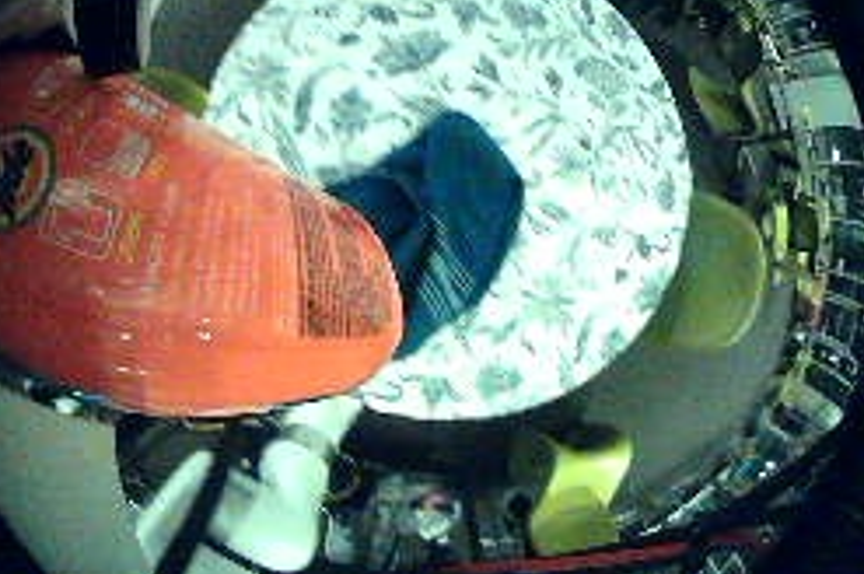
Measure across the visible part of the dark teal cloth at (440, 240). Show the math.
Real size: about 21.8 cm
Edges: (387, 159), (478, 296)
Size in pixels = sqrt((478 - 387)^2 + (296 - 159)^2) = 164 px
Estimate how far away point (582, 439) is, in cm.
122.4
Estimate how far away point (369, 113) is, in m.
0.359
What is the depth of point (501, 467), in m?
1.324
